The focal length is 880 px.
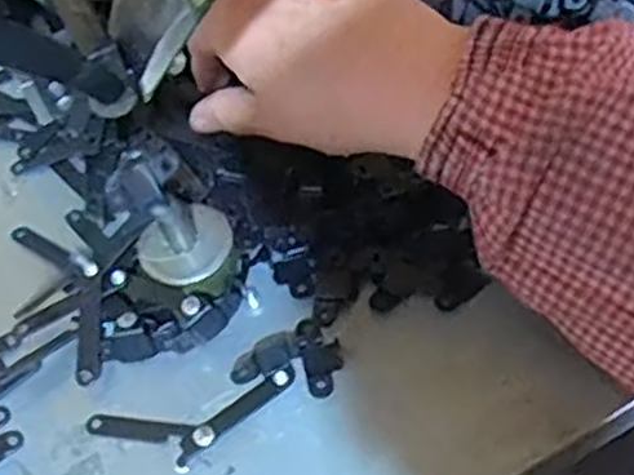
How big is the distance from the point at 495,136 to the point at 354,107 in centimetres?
5.5

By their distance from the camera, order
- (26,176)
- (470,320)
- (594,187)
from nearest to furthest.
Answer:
(594,187), (470,320), (26,176)

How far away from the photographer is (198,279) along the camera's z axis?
371mm

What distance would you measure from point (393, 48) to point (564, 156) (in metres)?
0.076

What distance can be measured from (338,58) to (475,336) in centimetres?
12.4

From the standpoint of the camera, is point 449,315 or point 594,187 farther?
point 449,315

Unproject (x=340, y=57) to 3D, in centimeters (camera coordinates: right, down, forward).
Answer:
(0.9, -6.5, 31.9)

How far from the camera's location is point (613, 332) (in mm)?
307

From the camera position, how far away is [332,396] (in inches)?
13.67

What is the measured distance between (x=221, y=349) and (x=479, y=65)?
0.155 meters

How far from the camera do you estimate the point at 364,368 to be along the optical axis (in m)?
0.353

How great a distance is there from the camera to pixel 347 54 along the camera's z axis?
0.318m

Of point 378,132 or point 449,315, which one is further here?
point 449,315

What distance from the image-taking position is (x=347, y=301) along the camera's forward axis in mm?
368

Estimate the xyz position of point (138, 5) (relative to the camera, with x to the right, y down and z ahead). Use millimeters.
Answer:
(-54, -71, 278)

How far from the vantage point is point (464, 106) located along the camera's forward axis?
0.301 m

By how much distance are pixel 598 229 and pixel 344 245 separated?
4.57 inches

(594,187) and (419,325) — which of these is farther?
(419,325)

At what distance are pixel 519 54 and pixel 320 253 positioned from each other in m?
0.122

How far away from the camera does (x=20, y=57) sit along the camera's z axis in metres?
0.258

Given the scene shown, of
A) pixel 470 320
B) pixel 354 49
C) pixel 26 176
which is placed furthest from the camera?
pixel 26 176

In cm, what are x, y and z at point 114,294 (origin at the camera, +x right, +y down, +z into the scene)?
(-8.3, 2.4, 36.8)

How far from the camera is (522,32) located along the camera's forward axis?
30.6cm
